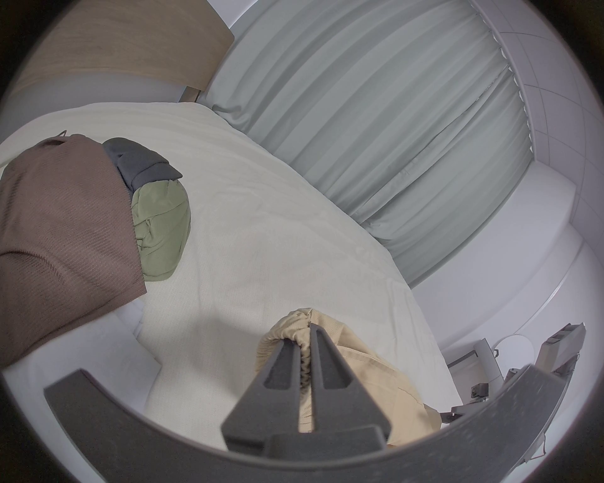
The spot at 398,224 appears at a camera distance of 1.300 m.
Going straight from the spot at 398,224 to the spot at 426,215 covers 0.289 m.
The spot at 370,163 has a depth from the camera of 1.044 m.
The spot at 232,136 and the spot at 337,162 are 0.686 m apart.
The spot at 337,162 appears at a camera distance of 1.040 m.
